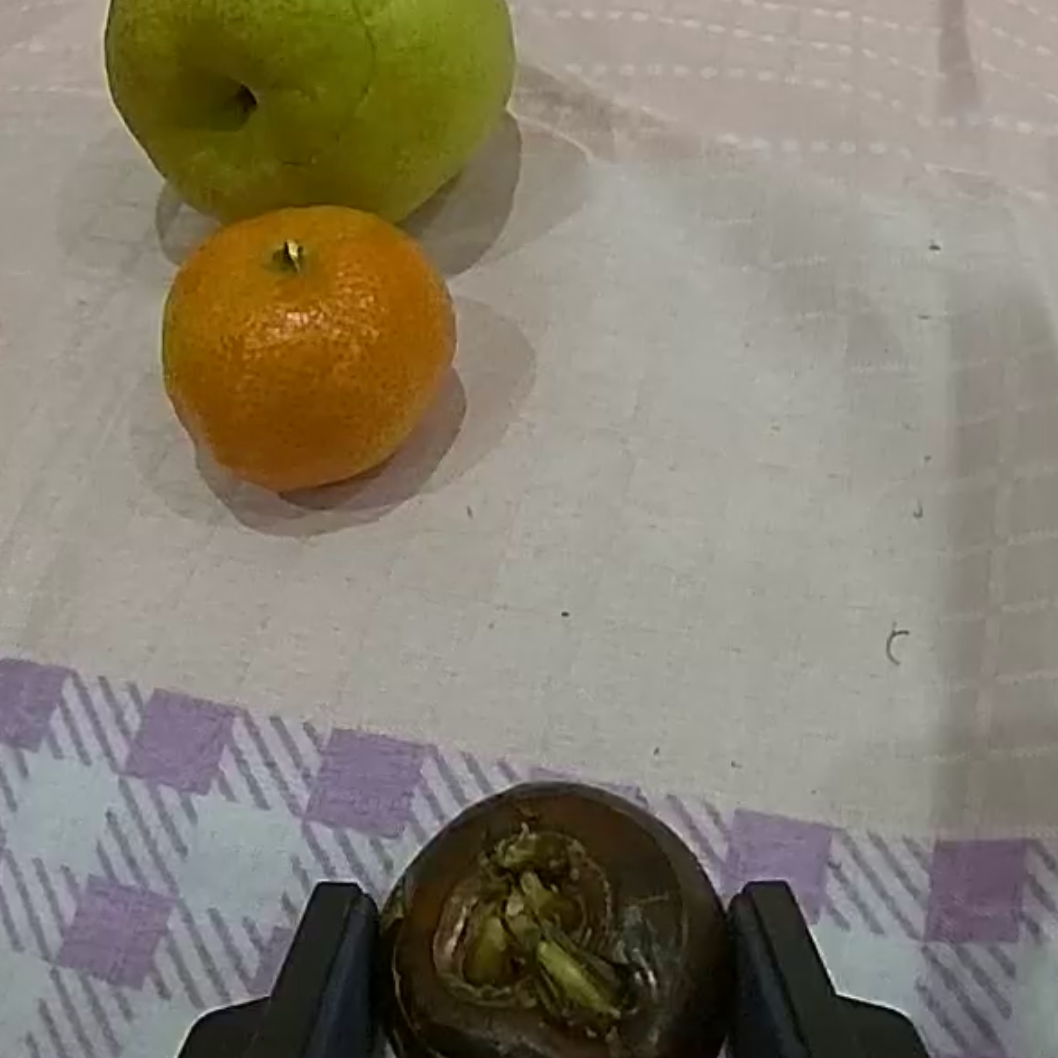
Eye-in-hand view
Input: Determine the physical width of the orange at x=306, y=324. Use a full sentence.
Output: From the image, the width of the orange at x=306, y=324 is estimated at 0.038 meters.
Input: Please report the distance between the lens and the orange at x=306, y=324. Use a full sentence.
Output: The camera's distance to the orange at x=306, y=324 comes out to 0.127 meters.
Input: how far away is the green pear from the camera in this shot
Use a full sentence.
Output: The image puts the green pear at a depth of 0.131 meters.
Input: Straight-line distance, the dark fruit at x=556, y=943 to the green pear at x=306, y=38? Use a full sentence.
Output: Between the dark fruit at x=556, y=943 and the green pear at x=306, y=38, the distance is 0.116 meters.
